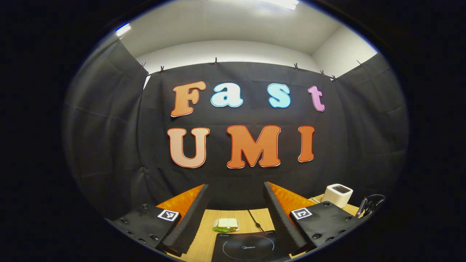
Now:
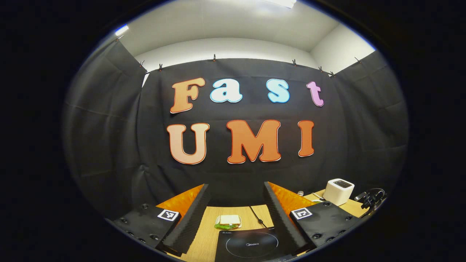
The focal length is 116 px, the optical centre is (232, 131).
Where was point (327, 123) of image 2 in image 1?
[328, 128]
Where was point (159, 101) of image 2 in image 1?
[160, 104]
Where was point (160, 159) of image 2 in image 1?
[160, 161]
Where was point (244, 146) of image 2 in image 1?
[244, 152]
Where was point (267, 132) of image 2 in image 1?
[267, 138]
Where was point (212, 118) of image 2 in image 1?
[213, 123]
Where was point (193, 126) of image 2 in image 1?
[193, 131]
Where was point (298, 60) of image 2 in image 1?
[300, 64]
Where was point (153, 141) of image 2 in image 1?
[154, 143]
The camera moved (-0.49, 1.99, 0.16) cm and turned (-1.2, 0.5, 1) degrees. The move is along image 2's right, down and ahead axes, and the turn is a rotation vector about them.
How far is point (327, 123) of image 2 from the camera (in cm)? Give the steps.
In image 1: (328, 128)
Lens distortion: too large to triangulate
Estimated depth ≈ 71.1 cm
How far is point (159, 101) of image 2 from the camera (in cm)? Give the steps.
In image 1: (160, 104)
Lens distortion: too large to triangulate
Estimated depth ≈ 74.0 cm
